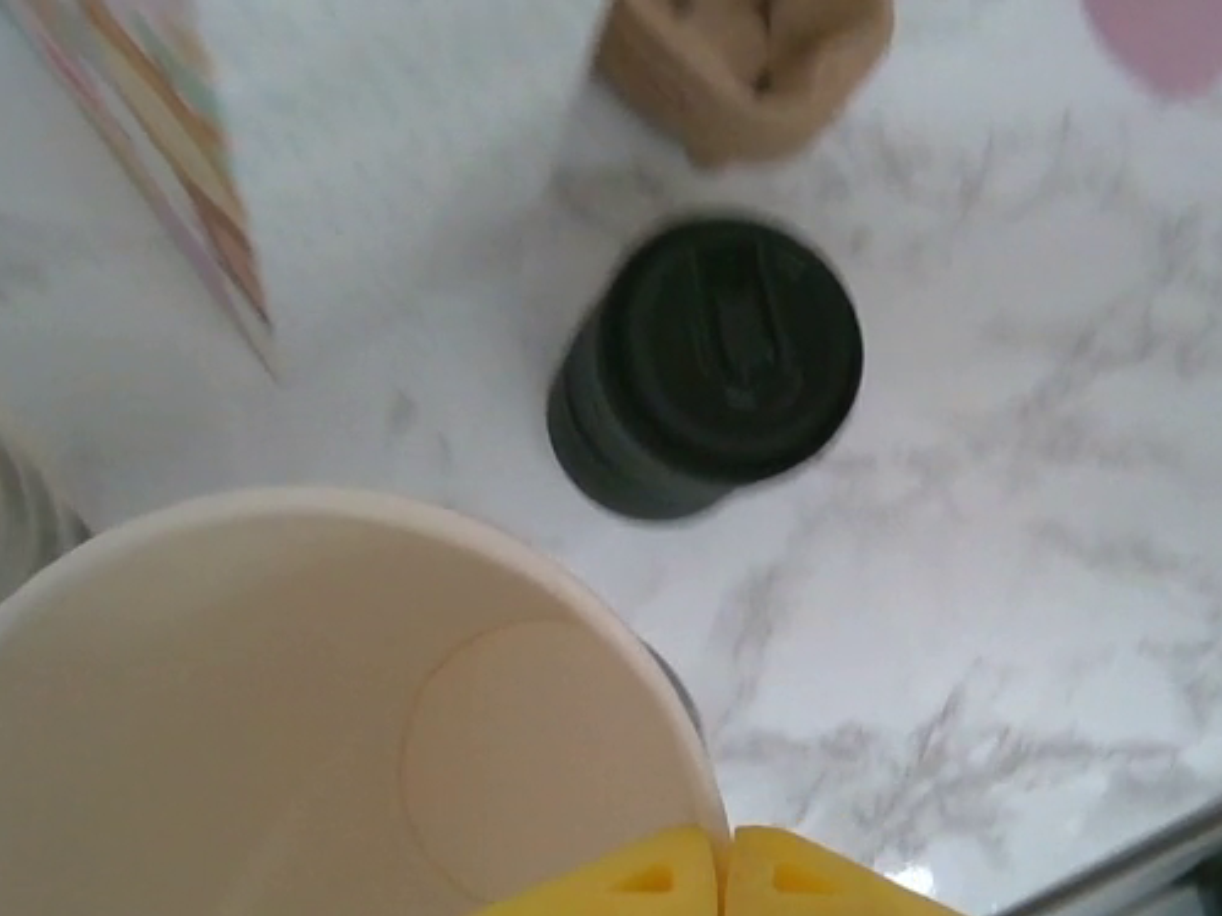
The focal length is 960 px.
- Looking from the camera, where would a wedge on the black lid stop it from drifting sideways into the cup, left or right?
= left
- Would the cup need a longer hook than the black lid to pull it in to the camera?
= no
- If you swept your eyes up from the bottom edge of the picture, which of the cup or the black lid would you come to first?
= the cup
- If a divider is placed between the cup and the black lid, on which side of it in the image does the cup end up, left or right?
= left
